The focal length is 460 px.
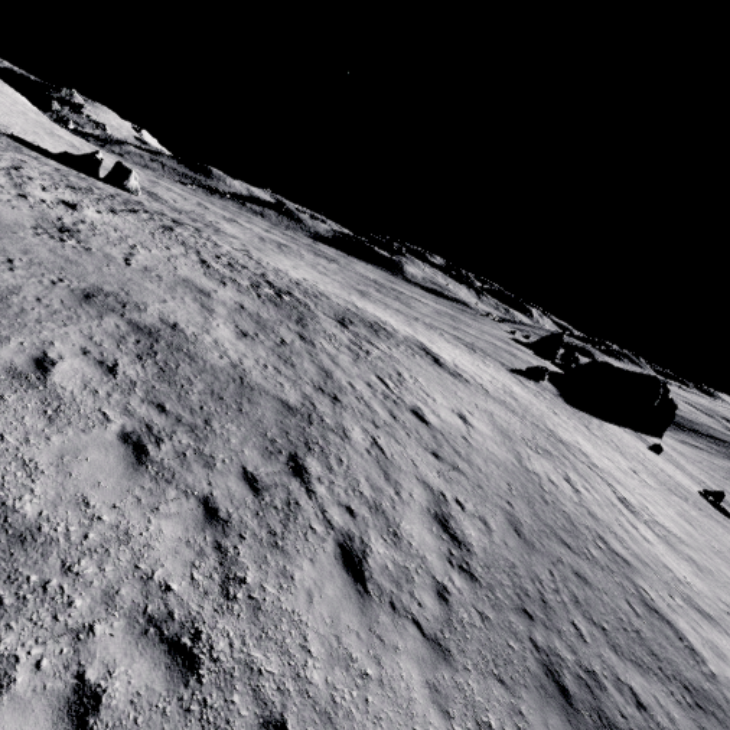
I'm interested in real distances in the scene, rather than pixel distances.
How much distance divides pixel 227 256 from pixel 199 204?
55.3 m

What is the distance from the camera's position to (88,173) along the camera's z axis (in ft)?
131

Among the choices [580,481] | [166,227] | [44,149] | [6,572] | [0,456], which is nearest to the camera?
[6,572]

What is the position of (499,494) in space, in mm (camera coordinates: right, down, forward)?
(3967, 3741, 13361)

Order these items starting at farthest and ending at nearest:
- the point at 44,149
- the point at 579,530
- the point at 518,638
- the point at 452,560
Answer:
the point at 44,149 > the point at 579,530 > the point at 452,560 > the point at 518,638

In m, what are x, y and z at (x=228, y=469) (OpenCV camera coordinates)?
(-2.42, 1.87, 8.62)

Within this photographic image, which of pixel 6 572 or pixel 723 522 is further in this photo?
pixel 723 522

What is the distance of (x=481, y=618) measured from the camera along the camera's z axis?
340 inches

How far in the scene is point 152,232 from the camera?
2218 centimetres

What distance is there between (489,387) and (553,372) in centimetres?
3735

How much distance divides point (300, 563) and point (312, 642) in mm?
1246

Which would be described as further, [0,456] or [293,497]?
[293,497]

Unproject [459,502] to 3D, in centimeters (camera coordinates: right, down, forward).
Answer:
(243, 347, 1170)

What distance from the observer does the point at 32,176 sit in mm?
21629

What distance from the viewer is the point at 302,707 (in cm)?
573

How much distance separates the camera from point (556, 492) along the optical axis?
15929 mm

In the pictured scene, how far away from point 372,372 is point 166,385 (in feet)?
28.7

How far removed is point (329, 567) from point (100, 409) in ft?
15.6

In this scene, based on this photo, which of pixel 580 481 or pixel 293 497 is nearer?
pixel 293 497

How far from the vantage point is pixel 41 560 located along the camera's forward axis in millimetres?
5649

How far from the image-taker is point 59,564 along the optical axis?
18.7 feet

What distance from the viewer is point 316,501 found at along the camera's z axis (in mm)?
8972

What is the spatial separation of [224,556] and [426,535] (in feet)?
14.7
